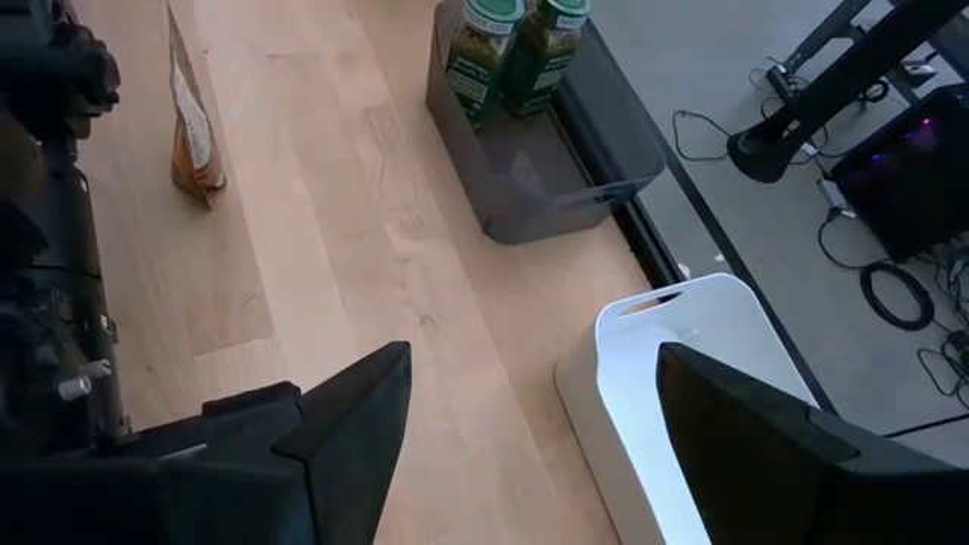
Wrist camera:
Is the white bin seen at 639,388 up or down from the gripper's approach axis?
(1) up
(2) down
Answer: 2
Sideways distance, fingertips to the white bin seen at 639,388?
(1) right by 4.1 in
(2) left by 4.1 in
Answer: 1
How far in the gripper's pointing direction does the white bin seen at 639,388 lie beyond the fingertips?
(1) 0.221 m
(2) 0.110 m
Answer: 1
